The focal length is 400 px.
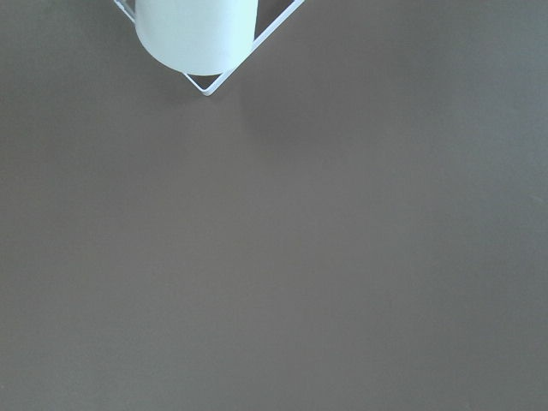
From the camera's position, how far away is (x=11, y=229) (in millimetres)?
332

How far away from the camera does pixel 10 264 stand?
0.333m

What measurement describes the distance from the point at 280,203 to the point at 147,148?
11.9 centimetres

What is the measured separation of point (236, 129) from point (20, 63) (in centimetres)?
18.6

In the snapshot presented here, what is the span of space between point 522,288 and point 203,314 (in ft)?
0.884

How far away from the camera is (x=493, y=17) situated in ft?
1.064

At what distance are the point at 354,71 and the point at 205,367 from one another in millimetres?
276

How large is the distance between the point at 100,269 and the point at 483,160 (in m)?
0.331

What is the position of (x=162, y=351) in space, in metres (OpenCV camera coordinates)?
(-0.095, 0.121, 0.336)

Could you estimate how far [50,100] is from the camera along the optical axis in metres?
0.327

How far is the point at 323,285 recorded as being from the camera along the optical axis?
0.334 meters

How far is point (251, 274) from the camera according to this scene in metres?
0.333

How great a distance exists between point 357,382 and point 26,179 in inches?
12.81

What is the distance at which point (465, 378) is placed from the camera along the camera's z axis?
337mm

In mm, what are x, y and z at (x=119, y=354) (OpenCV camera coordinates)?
(-131, 124, 336)

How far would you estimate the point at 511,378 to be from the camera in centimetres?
33.7

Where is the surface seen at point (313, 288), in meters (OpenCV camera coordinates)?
(0.033, 0.068, 0.334)

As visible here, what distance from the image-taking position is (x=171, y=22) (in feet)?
0.661
